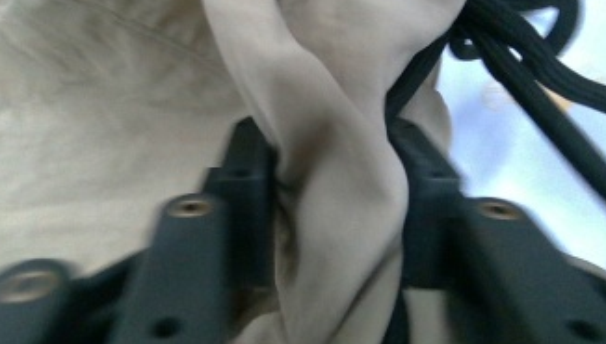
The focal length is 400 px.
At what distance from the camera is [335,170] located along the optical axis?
0.087 metres

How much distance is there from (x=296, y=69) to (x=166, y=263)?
0.153ft

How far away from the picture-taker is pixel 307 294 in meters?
0.088

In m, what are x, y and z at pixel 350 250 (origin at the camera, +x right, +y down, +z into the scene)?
(0.010, 0.016, 0.084)

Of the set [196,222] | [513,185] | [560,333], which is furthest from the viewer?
[513,185]

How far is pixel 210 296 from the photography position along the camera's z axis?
0.057 metres

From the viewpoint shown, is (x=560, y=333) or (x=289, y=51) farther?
(x=289, y=51)

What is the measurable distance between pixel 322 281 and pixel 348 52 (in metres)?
0.050

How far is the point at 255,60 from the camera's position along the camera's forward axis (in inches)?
3.40

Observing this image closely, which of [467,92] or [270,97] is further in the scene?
[467,92]

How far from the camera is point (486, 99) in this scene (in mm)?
171

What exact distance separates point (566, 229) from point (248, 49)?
13.7 cm

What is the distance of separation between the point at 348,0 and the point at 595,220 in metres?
0.133

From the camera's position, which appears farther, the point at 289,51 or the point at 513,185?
the point at 513,185

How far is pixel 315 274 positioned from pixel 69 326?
47 mm

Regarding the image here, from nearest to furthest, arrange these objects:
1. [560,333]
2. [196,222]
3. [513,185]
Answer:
[560,333] < [196,222] < [513,185]

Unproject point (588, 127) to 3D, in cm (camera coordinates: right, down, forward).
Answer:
(11.9, -1.9, 16.9)

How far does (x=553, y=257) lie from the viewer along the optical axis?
6.4 centimetres

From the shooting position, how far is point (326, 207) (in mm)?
87

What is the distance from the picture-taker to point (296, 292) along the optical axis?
0.295 ft

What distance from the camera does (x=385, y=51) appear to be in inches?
3.51

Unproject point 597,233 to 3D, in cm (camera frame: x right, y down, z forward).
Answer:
(11.0, 2.3, 15.2)
